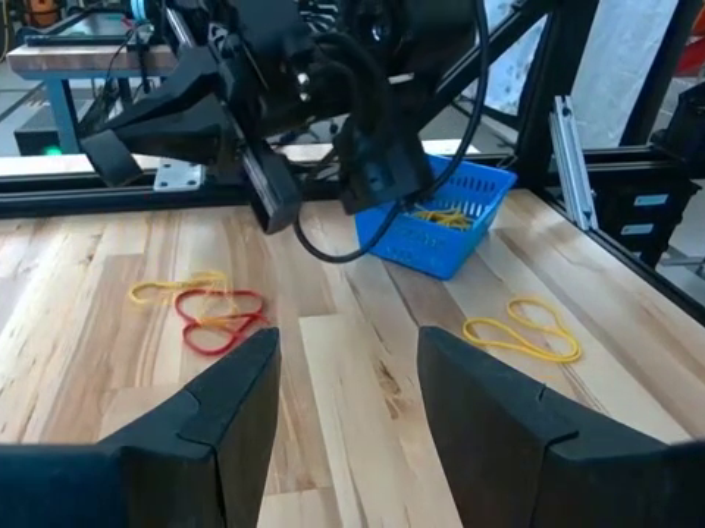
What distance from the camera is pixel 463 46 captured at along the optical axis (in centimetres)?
32.6

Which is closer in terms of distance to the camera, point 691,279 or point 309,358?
point 309,358

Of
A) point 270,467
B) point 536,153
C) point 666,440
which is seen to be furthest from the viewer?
point 536,153

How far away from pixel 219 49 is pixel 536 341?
30.4 cm

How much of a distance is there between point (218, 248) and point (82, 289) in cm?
12.4

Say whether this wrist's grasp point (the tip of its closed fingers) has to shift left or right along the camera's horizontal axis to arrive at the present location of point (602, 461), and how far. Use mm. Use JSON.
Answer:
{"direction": "right", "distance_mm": 26}

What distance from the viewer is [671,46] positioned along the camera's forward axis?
212.8 cm

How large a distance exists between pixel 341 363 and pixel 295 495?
103 mm

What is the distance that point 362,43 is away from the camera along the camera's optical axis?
29.8 cm

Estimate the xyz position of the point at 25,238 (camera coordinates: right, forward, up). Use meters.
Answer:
(-0.323, 0.441, 0.026)

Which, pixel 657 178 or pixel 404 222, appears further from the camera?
pixel 657 178

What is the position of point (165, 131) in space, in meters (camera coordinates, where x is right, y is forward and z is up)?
(-0.116, 0.284, 0.082)

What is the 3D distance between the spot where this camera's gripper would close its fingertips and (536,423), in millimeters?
50

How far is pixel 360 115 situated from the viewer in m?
0.326

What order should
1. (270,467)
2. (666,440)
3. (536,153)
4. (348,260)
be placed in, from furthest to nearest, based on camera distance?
(536,153)
(348,260)
(666,440)
(270,467)

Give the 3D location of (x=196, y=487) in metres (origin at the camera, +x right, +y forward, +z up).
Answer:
(-0.017, 0.049, -0.024)

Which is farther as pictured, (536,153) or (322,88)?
(536,153)

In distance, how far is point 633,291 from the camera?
1.421 ft

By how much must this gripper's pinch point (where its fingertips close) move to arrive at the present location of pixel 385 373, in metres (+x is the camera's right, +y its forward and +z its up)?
(0.021, 0.220, -0.055)

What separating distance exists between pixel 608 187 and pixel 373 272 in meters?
0.375

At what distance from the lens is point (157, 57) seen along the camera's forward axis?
1310mm

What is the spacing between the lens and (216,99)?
11.40 inches

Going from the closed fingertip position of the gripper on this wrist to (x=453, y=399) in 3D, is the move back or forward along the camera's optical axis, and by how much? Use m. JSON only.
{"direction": "back", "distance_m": 0.023}

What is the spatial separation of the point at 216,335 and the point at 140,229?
189 mm

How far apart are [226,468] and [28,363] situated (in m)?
0.328

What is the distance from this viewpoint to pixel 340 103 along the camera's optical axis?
12.75 inches

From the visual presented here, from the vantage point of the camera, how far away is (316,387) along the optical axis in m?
0.313
